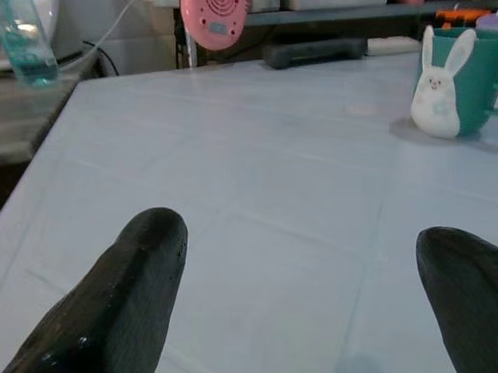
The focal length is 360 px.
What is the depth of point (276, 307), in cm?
18.3
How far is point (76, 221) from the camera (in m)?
0.256
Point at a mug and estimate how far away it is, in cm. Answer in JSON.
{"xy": [462, 81], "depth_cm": 31.6}
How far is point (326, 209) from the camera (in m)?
0.256
